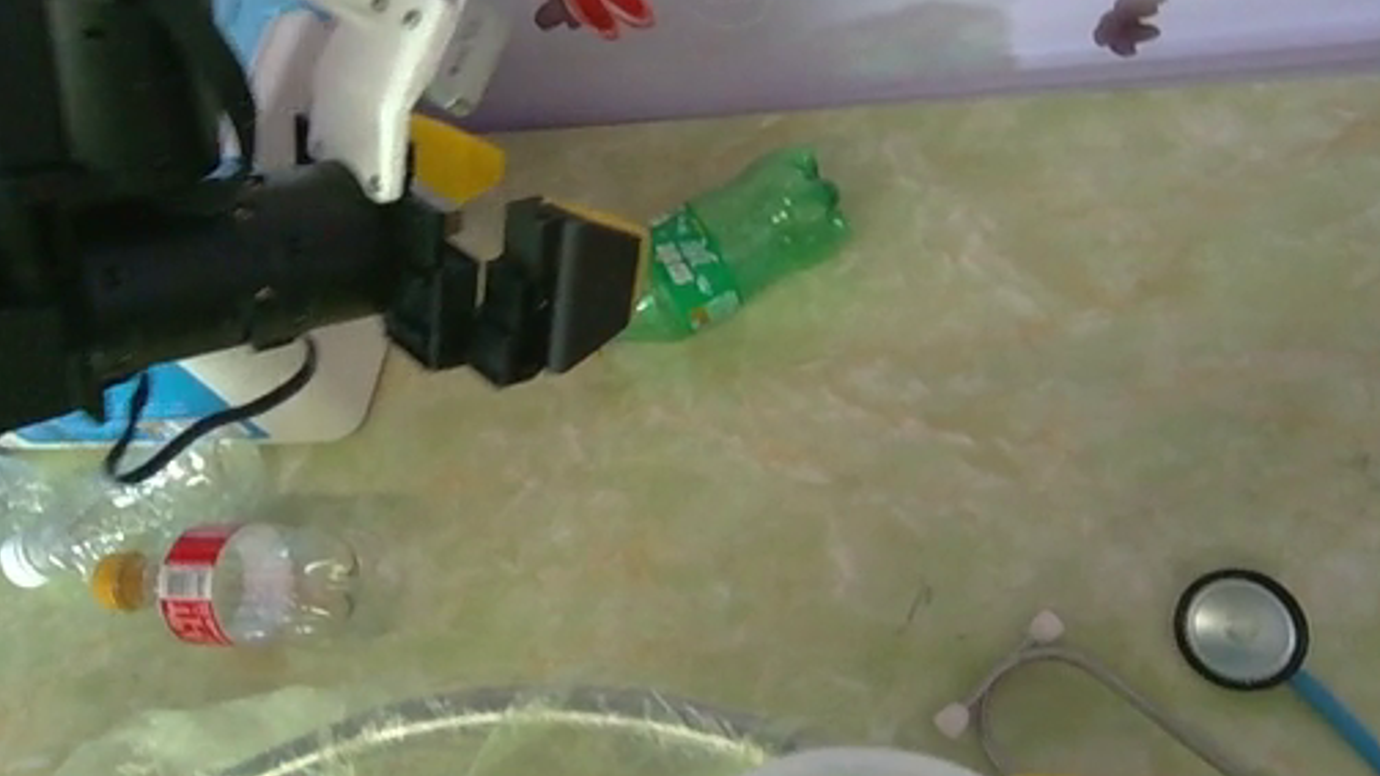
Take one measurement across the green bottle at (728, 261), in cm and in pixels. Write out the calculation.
Actual span: about 5.8 cm
Endpoints: (691, 200), (751, 298)
Span in pixels = sqrt((751 - 691)^2 + (298 - 200)^2) = 115 px
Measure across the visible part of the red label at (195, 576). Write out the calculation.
Actual span: about 5.4 cm
Endpoints: (194, 642), (196, 530)
Span in pixels = sqrt((196 - 194)^2 + (642 - 530)^2) = 112 px
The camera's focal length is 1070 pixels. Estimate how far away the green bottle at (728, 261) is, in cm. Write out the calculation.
Distance = focal length * actual span / span in pixels = 1070 * 5.8 / 115 = 54.0 cm
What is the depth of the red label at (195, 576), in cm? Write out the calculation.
Distance = focal length * actual span / span in pixels = 1070 * 5.4 / 112 = 51.6 cm
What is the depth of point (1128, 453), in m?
0.47
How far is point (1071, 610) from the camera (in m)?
0.44
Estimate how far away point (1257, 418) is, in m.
0.46
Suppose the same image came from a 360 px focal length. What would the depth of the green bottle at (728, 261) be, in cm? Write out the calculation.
Distance = focal length * actual span / span in pixels = 360 * 5.8 / 115 = 18.2 cm
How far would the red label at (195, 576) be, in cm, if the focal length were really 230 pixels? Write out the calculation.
Distance = focal length * actual span / span in pixels = 230 * 5.4 / 112 = 11.1 cm
